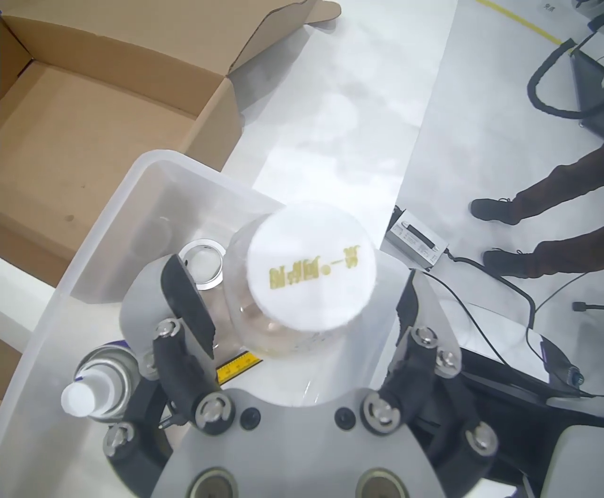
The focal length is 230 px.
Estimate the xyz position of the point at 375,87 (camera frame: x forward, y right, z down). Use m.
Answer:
(0.286, 0.103, -0.225)

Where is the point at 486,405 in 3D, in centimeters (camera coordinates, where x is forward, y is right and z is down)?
(59.1, 53.5, 41.4)

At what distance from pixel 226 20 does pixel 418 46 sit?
273mm

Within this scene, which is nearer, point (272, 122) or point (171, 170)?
point (171, 170)

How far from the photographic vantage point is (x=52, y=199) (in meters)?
0.223

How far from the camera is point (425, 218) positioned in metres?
1.013

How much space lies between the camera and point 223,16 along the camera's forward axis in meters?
0.223

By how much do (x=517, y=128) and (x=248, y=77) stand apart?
64.14 inches

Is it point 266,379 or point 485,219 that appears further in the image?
point 485,219

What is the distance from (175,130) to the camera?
0.812ft

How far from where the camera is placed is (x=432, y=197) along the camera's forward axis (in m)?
1.035

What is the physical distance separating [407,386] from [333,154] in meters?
0.253

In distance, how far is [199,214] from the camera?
22.4cm

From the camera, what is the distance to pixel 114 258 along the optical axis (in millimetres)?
143

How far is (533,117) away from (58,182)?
2024 mm

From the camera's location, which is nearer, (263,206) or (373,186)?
(263,206)

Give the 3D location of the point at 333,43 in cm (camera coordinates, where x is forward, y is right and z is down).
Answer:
(29.3, 5.0, -29.4)

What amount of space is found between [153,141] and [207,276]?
0.544 ft

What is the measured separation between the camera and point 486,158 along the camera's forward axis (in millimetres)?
1095

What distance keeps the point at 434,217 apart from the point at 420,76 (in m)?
0.857

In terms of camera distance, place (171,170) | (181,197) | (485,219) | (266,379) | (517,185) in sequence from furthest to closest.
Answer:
(517,185) > (485,219) > (266,379) > (181,197) > (171,170)

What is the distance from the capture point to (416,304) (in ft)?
0.324

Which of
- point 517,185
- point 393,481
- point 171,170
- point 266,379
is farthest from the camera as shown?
point 517,185
